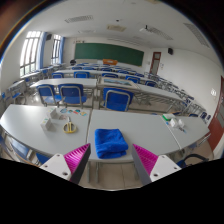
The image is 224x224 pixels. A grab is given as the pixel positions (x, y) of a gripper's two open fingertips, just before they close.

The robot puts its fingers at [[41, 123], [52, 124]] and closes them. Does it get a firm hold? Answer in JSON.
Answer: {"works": true}

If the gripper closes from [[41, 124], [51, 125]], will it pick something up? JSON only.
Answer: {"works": true}

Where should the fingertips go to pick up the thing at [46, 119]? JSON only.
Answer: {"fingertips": [[39, 126], [50, 127]]}

